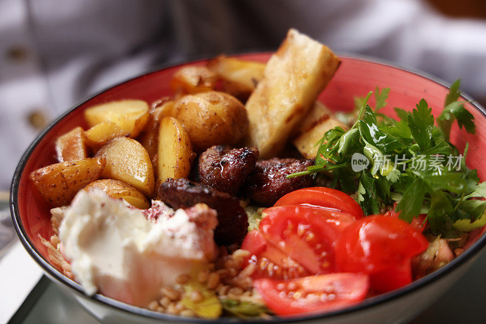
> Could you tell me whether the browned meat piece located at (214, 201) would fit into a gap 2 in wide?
yep
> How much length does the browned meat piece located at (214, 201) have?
1.7 in
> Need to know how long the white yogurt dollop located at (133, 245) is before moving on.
2.5 in
